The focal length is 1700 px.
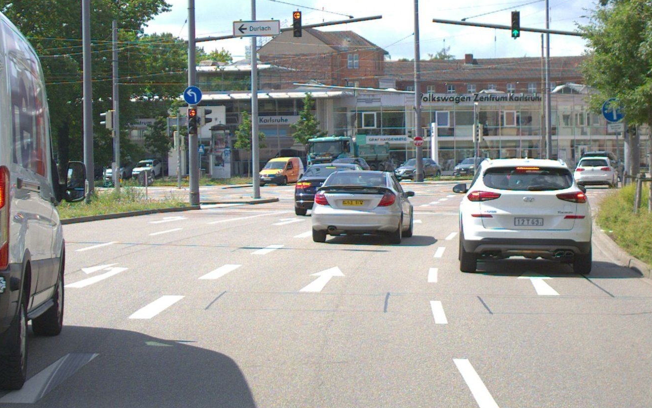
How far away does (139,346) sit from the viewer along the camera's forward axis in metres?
14.3

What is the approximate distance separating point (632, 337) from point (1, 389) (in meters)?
6.85

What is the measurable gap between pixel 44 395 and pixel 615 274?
569 inches

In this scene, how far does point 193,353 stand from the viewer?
1377cm

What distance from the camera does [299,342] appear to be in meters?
14.8

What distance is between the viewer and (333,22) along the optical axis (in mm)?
53901

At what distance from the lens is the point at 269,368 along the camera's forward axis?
12814 mm

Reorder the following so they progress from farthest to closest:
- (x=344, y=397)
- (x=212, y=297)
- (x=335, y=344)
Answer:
(x=212, y=297), (x=335, y=344), (x=344, y=397)

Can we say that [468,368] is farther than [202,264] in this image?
No

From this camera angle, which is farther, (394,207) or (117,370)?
(394,207)

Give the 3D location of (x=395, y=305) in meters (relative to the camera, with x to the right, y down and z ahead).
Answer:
(0.77, 1.11, 18.78)

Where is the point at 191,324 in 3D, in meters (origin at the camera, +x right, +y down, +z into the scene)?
(-1.28, 1.14, 16.18)

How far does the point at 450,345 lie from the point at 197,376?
3121mm

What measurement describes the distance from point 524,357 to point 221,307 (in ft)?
17.1

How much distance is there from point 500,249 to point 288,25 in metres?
31.2

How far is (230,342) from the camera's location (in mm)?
14701

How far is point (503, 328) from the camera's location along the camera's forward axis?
1629 cm

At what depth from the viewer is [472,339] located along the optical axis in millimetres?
15183

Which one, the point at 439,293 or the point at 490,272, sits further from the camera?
the point at 490,272

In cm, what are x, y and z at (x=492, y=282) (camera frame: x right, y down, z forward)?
(216, 101, 2222)

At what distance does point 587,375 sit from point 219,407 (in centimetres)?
321

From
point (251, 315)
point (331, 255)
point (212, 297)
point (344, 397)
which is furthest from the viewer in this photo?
point (331, 255)

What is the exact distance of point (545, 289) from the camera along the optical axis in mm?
21317
